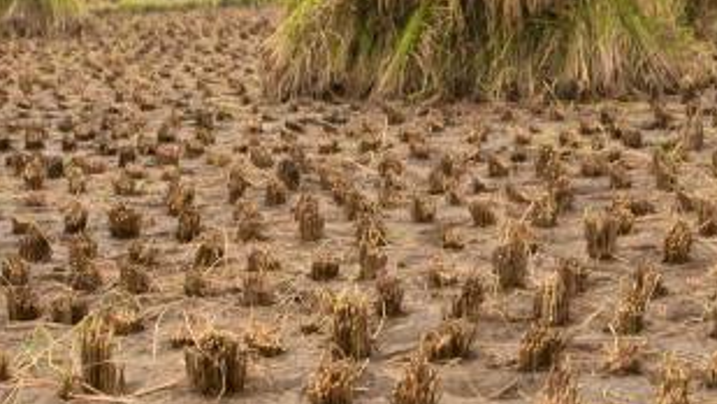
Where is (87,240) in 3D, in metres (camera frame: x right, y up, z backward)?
(-1.07, -0.15, -5.85)

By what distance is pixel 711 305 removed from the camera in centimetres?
458

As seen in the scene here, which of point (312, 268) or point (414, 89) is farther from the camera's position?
point (414, 89)

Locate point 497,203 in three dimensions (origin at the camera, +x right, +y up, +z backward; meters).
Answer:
(0.63, -0.01, -6.56)

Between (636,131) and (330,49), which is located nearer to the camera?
(636,131)

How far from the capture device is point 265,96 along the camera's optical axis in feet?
36.3

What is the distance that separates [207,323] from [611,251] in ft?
5.29

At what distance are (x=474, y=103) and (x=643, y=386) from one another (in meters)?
6.52

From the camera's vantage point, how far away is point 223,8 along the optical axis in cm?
2452

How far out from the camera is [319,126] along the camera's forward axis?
9.49m

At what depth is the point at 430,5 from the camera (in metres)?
10.7

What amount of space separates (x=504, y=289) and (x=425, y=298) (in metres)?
0.27

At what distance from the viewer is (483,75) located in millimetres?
10525

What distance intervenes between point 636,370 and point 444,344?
560mm

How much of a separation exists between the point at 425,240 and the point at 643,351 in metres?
1.86

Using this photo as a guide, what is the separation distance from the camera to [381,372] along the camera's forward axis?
162 inches

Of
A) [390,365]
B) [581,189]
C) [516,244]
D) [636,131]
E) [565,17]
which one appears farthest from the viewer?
[565,17]

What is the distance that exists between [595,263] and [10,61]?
10.6 meters

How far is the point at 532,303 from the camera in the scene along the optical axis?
478 centimetres

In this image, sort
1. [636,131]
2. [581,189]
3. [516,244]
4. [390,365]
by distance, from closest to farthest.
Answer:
[390,365] → [516,244] → [581,189] → [636,131]

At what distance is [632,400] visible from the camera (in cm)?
377

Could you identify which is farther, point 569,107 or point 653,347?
point 569,107

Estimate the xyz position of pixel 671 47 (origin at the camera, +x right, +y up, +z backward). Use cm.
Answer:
(243, 120, -1113)
